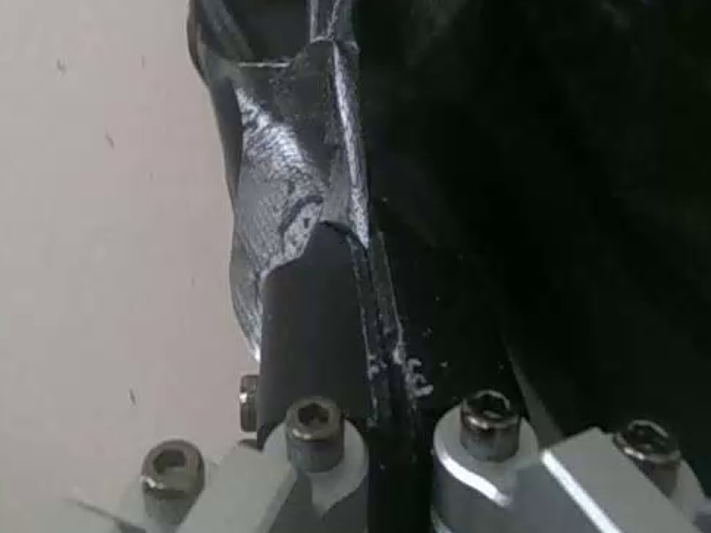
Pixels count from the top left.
Question: Guess how far the point at (573, 21) is from the lens. I need it in centimetres. Number only.
Answer: 19.6

Question: Could you check which is nearer to the camera, the point at (171, 25) or the point at (231, 370)?
Answer: point at (171, 25)

Question: I need to know: is the point at (171, 414) over 70 cm from the camera? Write 1 for yes and 0 for no.
Answer: 0

Question: i need the depth for the point at (638, 75)
I need it in centimetres. Number only.
Answer: 19.5

Question: Depth estimate for the point at (701, 294), please. I need it in centimetres. Number only.
Answer: 20.4

